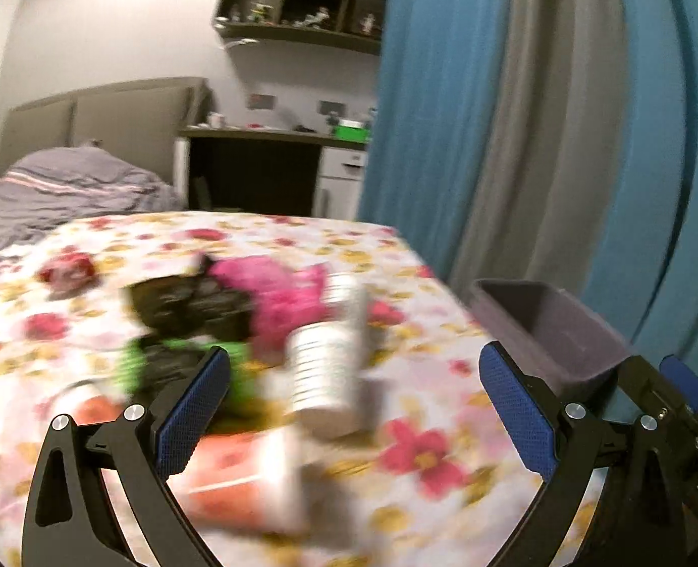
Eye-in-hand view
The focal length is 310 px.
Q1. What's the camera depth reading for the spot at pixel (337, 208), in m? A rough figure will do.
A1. Approximately 1.5 m.

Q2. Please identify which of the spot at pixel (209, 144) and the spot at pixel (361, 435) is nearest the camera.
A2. The spot at pixel (361, 435).

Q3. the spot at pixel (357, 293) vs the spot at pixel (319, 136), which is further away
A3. The spot at pixel (319, 136).

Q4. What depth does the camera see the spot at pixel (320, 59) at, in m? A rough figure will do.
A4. Approximately 1.6 m.

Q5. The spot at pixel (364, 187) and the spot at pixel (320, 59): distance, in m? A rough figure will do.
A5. Approximately 1.0 m.

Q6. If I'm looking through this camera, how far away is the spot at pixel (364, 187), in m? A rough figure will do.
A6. Approximately 1.4 m.

